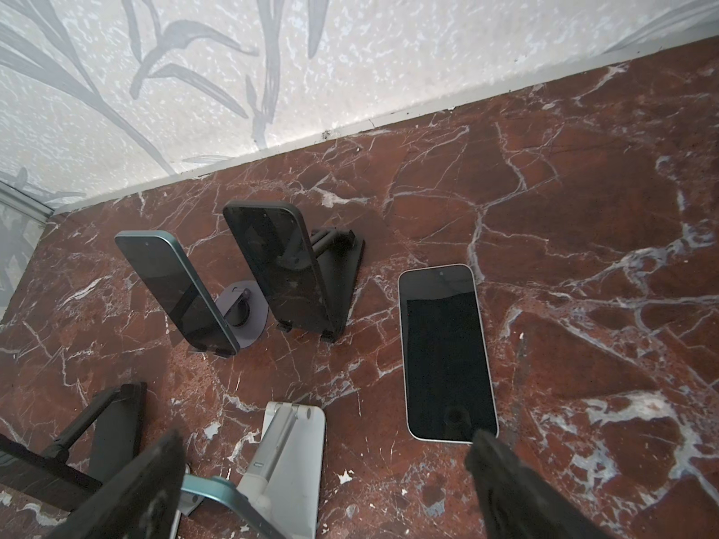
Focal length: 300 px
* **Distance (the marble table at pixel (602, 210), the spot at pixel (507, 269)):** 9.7 centimeters
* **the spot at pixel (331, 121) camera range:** 47.0 centimeters
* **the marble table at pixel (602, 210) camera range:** 31.1 centimeters
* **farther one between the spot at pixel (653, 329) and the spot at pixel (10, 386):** the spot at pixel (10, 386)
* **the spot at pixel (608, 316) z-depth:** 27.6 centimeters
